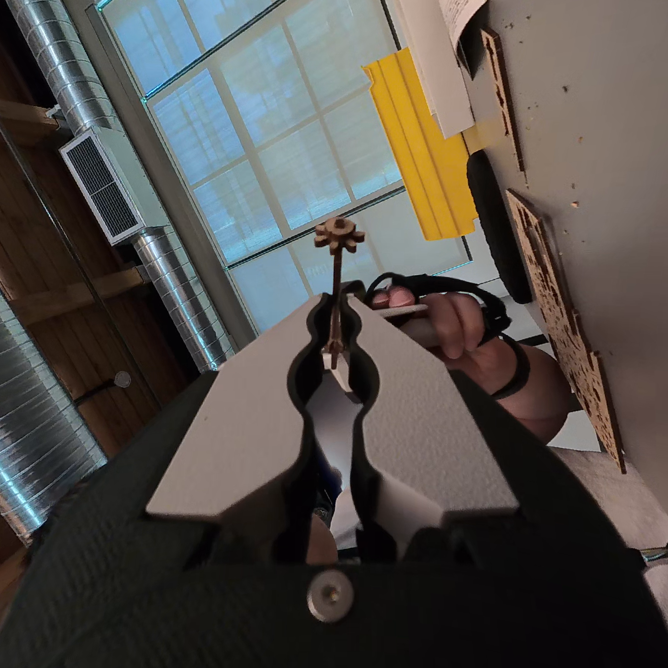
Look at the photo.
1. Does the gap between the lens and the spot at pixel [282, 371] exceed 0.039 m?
Yes
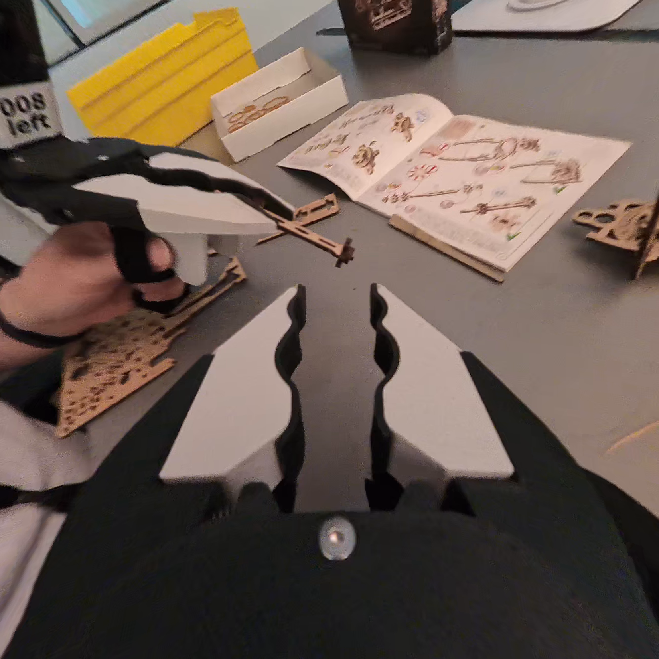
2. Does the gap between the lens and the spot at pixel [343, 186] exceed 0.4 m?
No
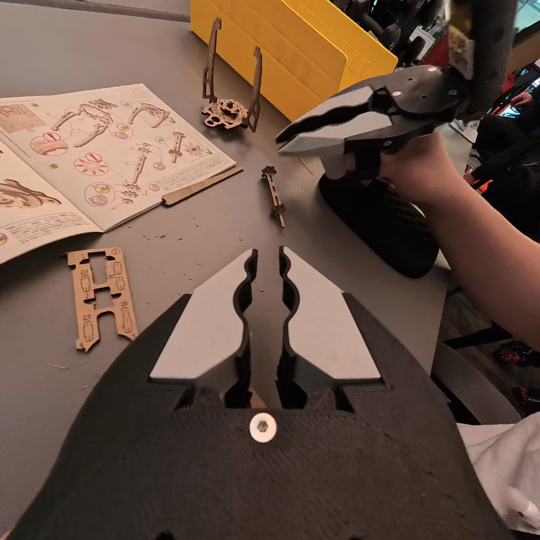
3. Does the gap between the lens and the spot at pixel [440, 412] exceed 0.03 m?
Yes
